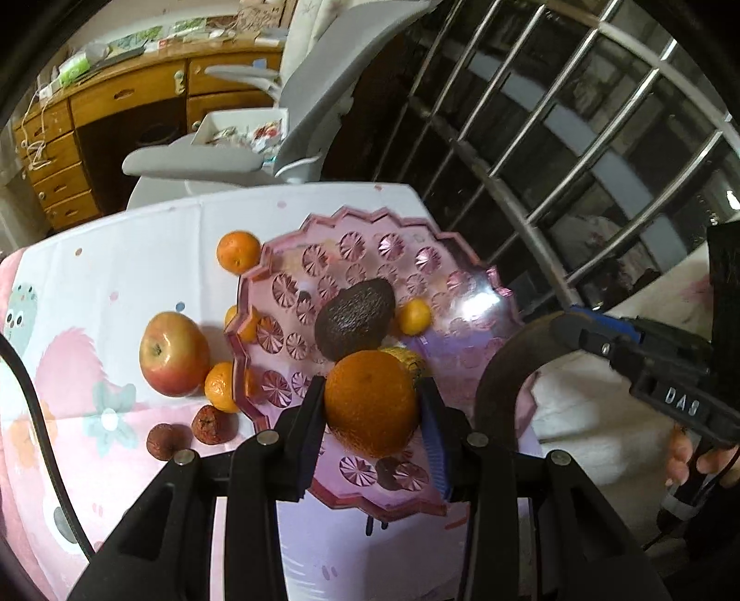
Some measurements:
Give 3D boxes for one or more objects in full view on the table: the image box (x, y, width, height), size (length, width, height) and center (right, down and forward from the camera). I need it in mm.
- red apple: [139, 312, 71, 85], [61, 57, 57], [-154, 47, 188] mm

